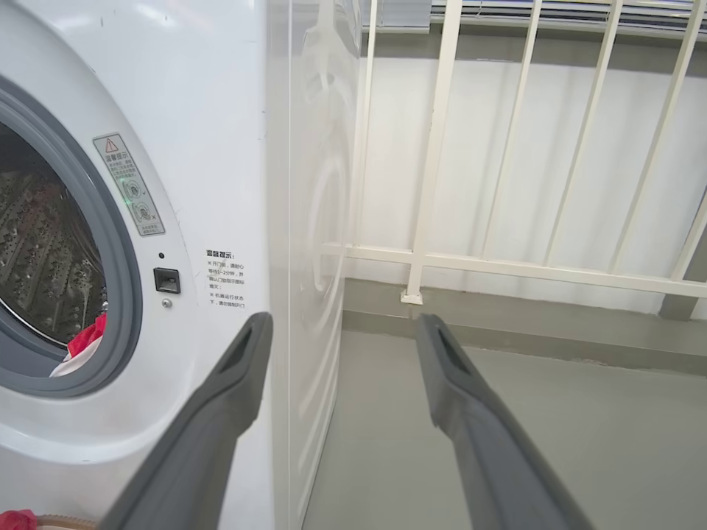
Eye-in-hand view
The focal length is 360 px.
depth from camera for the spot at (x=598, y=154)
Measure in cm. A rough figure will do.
121
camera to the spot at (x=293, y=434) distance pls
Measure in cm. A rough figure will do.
41
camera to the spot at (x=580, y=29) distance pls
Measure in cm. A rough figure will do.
111
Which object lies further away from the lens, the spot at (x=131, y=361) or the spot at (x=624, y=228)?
spot at (x=624, y=228)
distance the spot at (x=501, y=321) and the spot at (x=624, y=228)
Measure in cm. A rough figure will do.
47
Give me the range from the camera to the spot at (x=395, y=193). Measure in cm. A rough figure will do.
131
